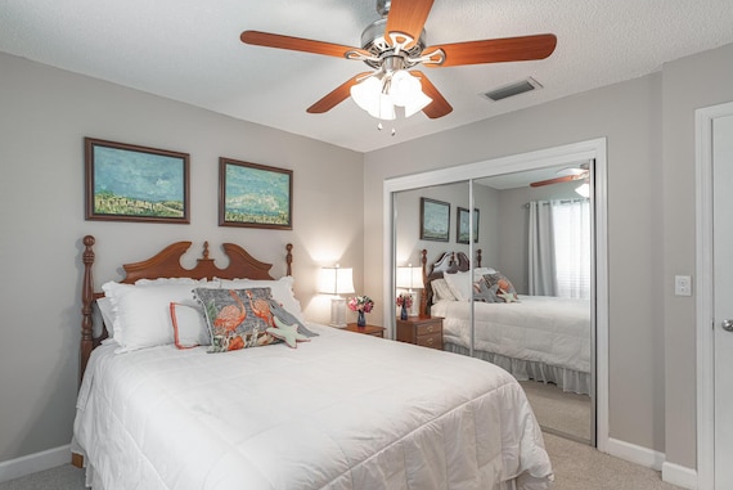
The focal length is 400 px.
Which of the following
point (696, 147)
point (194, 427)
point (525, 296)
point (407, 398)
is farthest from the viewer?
point (525, 296)

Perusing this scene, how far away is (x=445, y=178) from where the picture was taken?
3732 millimetres

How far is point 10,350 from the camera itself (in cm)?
229

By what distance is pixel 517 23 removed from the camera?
2065 millimetres

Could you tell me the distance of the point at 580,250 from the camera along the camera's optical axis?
9.75 ft

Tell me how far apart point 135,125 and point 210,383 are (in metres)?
2.06

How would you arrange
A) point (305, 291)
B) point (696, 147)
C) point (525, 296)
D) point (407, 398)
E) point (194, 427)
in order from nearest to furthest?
point (194, 427) < point (407, 398) < point (696, 147) < point (525, 296) < point (305, 291)

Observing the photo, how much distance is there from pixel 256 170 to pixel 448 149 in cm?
173

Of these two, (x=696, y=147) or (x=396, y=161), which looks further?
(x=396, y=161)

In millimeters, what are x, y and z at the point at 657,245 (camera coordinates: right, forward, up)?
(1816, 2589, -2)

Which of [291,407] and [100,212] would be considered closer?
[291,407]

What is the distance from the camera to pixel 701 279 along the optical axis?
2344mm

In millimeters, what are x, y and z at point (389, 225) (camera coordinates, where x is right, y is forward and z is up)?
(231, 4242, 200)

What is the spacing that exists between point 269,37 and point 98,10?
0.98m

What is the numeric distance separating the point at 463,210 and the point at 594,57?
147cm

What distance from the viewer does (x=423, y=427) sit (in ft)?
4.89

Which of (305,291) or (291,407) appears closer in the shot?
(291,407)

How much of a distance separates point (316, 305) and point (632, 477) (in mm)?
2662

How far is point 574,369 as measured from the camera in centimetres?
296

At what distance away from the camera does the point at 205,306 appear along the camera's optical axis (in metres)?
2.39

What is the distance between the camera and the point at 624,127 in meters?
2.75

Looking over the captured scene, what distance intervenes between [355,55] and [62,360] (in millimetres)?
2526

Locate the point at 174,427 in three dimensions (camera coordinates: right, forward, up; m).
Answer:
(-0.66, 1.35, -0.63)
